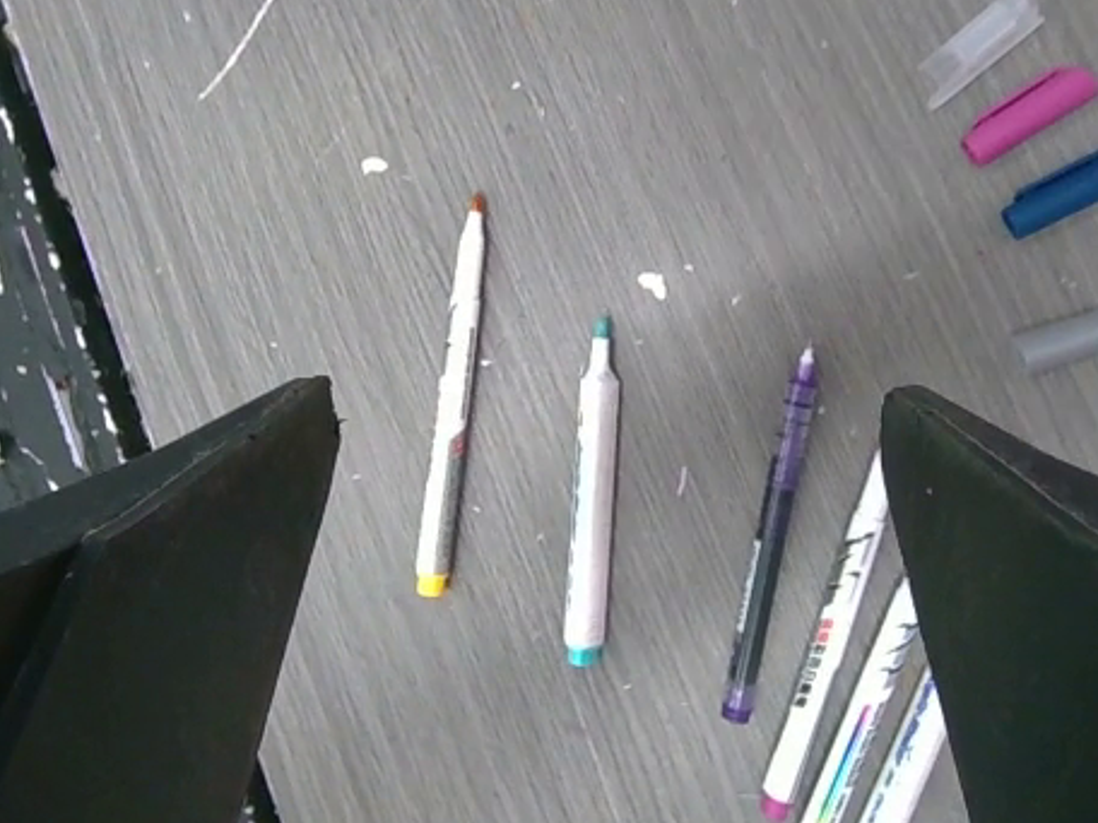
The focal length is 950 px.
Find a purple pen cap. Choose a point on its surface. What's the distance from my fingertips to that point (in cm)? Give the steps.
Where the fingertips would meet: at (604, 403), depth ≈ 14.9 cm
Purple pen cap: at (1067, 87), depth ≈ 28.6 cm
Forward = object depth − fingertip depth = 28.6 − 14.9 = 13.7 cm
Right of the fingertips ≈ 13.9 cm
Down from the fingertips ≈ -7.9 cm
Distance = √(forward² + right² + down²) = √(13.7² + 13.9² + (-7.9)²) = 21.1 cm
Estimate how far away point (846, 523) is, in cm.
30.2
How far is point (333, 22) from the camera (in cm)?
33.5
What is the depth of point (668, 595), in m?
0.309
